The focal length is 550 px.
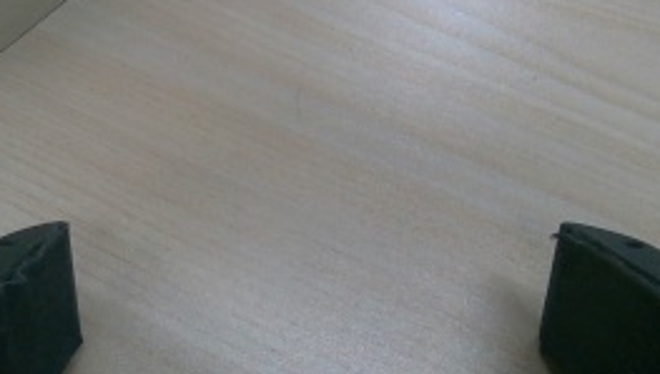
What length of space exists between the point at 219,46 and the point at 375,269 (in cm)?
7.8

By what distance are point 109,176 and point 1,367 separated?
0.235ft

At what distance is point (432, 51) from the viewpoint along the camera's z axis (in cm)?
16.2

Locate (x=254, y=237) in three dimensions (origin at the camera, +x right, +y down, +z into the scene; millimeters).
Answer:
(-18, 12, 128)

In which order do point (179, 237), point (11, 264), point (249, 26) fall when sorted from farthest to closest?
point (249, 26) > point (179, 237) > point (11, 264)

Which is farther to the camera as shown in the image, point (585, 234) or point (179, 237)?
point (179, 237)

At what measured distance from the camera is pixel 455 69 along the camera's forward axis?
15.9 cm

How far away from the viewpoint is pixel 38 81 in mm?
144

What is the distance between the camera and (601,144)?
151mm

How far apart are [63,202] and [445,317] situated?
0.09 m

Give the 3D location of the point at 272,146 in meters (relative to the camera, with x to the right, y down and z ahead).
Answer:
(-0.015, -0.010, 0.141)

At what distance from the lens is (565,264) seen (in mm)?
91

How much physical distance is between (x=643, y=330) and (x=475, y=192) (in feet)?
0.22

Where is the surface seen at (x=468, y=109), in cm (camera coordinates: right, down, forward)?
(3.6, -2.1, 15.2)

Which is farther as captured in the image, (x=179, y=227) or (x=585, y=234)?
(x=179, y=227)

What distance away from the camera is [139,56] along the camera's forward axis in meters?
0.15

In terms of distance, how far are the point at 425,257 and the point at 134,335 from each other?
6.8 cm

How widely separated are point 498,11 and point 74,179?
0.13 m

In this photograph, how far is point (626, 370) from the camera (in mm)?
78

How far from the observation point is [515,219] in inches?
5.39

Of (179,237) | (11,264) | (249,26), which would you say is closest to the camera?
(11,264)

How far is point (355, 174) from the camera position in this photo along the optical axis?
0.14 m

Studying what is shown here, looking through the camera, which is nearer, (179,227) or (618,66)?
(179,227)
